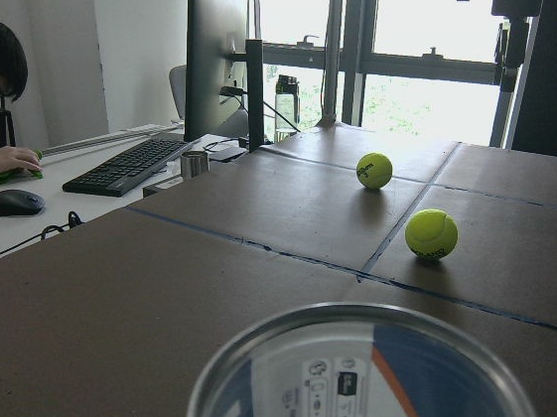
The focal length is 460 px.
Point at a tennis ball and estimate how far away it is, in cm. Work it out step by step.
Position in the image: (431, 229)
Opposite edges: (405, 234), (457, 234)
Size in pixels = 457 - 405 = 52 px
Actual size: about 6.6 cm
Distance from the camera = focal length * actual size / size in pixels = 460 * 6.6 / 52 = 58.4 cm
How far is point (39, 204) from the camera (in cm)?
92.5
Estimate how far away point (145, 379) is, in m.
0.396
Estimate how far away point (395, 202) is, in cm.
81.6
